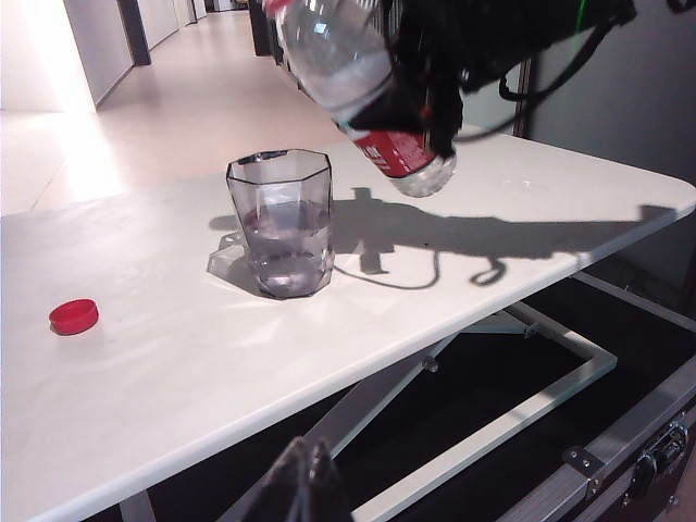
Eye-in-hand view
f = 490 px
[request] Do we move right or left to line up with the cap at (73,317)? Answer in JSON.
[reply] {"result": "left"}
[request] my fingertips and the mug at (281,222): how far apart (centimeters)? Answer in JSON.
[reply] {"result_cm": 28.7}
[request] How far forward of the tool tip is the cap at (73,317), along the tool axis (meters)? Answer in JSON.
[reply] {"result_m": 0.243}
